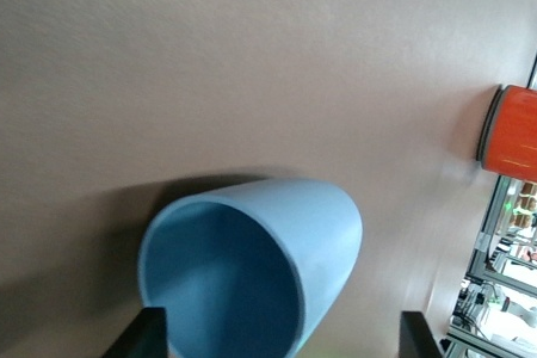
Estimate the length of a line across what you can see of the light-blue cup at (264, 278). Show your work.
True size ≈ 7.8 cm
Opposite edges: (166, 206), (321, 319)
Size in the image = √((321 − 166)² + (319 − 206)²) = 192 px
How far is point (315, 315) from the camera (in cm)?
18.7
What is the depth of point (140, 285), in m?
0.183
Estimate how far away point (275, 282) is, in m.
0.239
